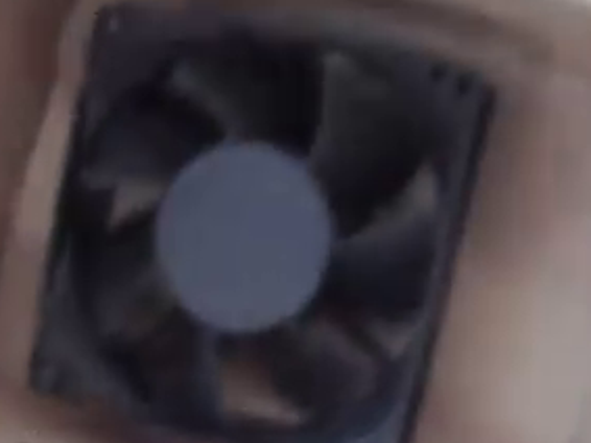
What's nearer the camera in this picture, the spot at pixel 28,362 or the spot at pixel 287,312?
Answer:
spot at pixel 287,312
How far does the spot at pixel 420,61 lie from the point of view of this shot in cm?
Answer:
25.2
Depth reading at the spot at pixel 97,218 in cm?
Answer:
27.7
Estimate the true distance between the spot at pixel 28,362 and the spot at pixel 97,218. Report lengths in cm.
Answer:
5.2
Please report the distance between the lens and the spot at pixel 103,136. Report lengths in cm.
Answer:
27.3
